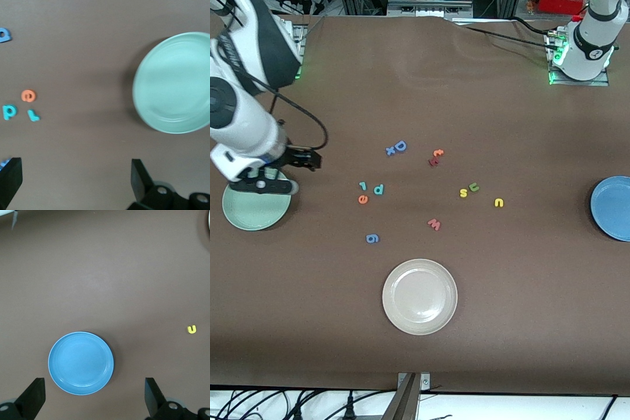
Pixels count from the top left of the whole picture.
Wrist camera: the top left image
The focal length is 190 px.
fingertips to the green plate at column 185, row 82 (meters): 0.300
